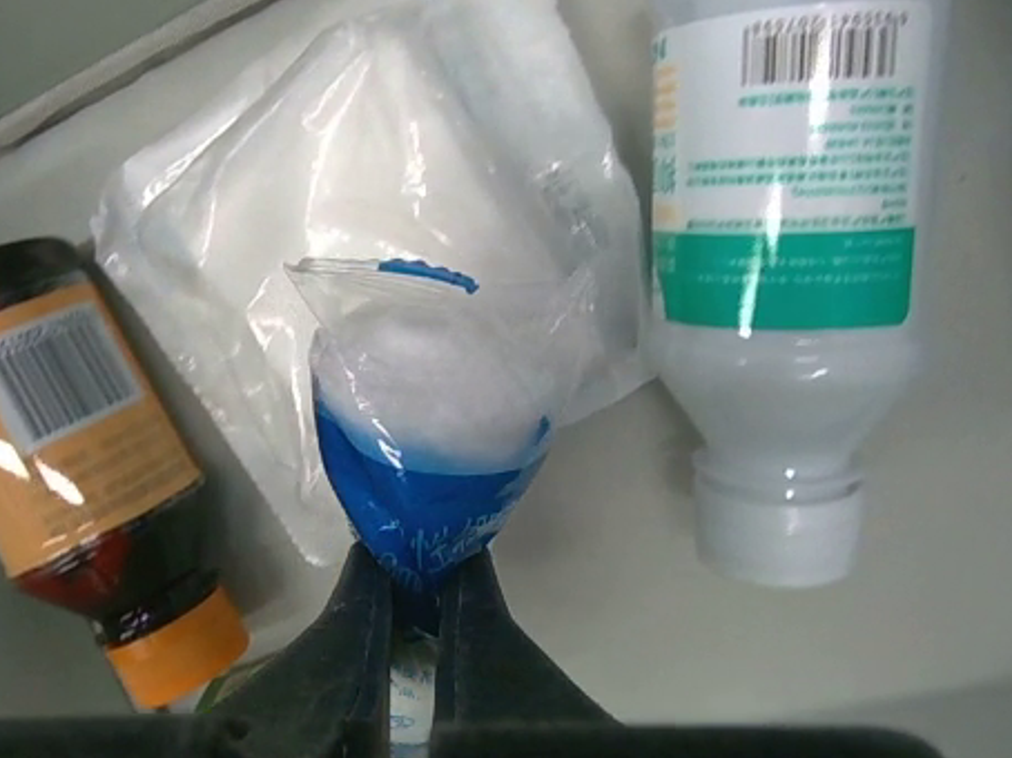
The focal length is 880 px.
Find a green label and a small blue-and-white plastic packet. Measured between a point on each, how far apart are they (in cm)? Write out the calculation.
Green label: pixel (841, 279), depth ~ 12.7 cm
Small blue-and-white plastic packet: pixel (444, 373), depth ~ 11.4 cm
Difference across the image ~ 6.0 cm
Depth difference = 12.7 - 11.4 = 1.3 cm
Straight-line distance = sqrt(difference across the image**2 + depth difference**2) = sqrt(6.0**2 + 1.3**2) = 6.1 cm
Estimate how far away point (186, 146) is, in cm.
18.2
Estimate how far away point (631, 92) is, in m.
0.174
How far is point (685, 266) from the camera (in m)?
0.137
